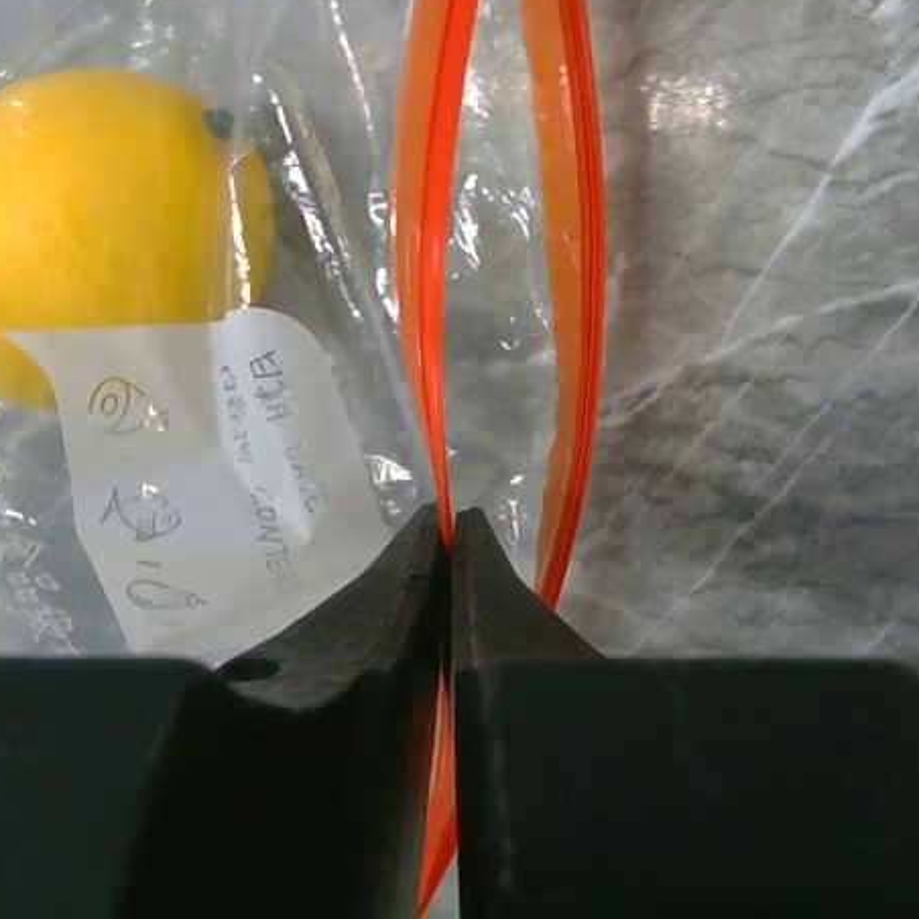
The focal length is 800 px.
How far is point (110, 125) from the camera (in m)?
0.15
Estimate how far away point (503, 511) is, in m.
0.19
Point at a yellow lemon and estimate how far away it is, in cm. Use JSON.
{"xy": [70, 206], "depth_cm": 14.8}
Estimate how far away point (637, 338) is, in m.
0.17
